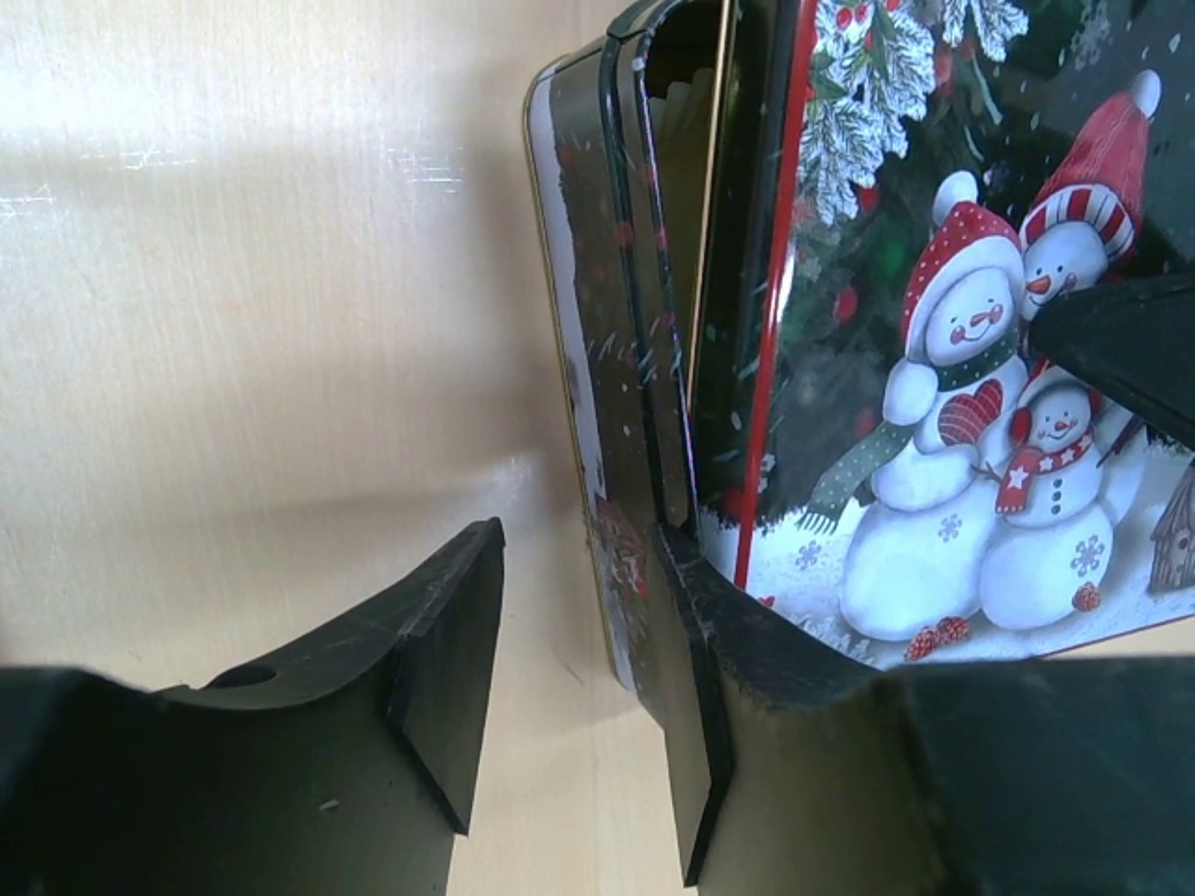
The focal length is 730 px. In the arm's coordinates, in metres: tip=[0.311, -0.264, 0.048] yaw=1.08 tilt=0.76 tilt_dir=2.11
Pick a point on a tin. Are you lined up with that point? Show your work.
Tin: pixel (626, 448)
Spot straight below the gripper: (515, 491)
Gap right in the picture ≈ 0.013 m
Gap up in the picture ≈ 0.016 m
Picture right, in the arm's axes = (cos(yaw), sin(yaw)) = (cos(1.08), sin(1.08)) = (0.471, 0.882)
Picture up, in the arm's axes = (-sin(yaw), cos(yaw)) = (-0.882, 0.471)
Move = gap right × picture right + gap up × picture up = 0.013 × (0.471, 0.882) + 0.016 × (-0.882, 0.471) = (-0.008, 0.019) m
Target = tip + move = (0.311, -0.264) + (-0.008, 0.019) = (0.303, -0.245) m
Distance to move = √((-0.008)² + 0.019²) = 0.021 m
Lined up (within 0.02 m)? 0.021 ≥ 0.02, so no
